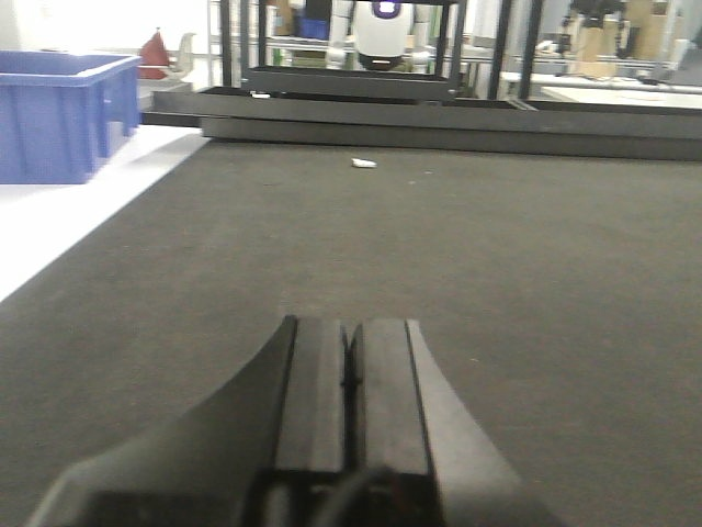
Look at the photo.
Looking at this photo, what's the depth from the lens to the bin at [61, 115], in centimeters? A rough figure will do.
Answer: Roughly 78 centimeters.
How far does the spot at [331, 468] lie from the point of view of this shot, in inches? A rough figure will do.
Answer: That's 3 inches.
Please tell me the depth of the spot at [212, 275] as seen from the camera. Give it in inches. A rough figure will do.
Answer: I'd estimate 19 inches.
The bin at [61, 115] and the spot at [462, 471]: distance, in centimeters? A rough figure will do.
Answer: About 84 centimeters, straight-line.
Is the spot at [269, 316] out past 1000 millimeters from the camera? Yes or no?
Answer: no
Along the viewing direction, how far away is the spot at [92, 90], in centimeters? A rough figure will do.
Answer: About 82 centimeters.
